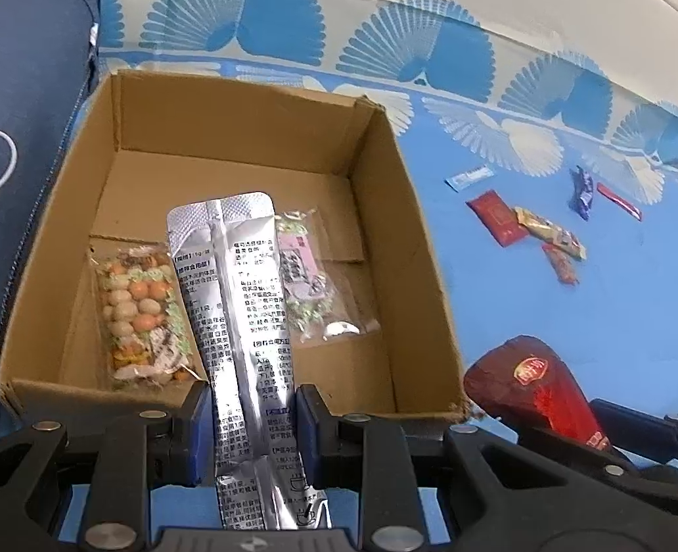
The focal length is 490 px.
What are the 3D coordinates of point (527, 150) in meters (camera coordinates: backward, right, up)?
(-0.757, 0.321, 0.205)

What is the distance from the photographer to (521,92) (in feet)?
2.566

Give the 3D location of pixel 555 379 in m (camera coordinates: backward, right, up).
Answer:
(-0.204, 0.100, -0.046)

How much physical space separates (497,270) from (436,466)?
1.643 ft

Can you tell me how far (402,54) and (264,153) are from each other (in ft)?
1.108

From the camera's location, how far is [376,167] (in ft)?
1.590

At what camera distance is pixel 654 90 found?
0.805 meters

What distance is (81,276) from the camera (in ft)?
1.216

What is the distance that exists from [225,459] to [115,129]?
43.0 cm

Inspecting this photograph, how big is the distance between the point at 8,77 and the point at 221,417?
16.53 inches

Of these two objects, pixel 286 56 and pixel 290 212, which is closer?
pixel 290 212

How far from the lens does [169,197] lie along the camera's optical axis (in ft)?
1.515

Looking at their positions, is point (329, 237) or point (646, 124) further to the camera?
point (646, 124)

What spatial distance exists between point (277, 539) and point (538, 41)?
868 millimetres

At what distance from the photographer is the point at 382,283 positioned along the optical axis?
1.456ft

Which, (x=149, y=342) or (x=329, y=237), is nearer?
(x=149, y=342)

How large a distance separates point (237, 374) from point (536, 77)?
82.3 centimetres

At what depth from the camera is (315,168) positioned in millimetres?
539

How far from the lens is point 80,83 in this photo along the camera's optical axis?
51.7cm

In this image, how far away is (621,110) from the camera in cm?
83.0

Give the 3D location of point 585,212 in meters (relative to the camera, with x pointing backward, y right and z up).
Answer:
(-0.693, 0.390, 0.097)

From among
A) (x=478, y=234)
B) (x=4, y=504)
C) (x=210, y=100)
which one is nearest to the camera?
(x=4, y=504)

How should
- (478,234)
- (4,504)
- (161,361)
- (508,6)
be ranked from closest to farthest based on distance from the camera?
(4,504) → (161,361) → (478,234) → (508,6)
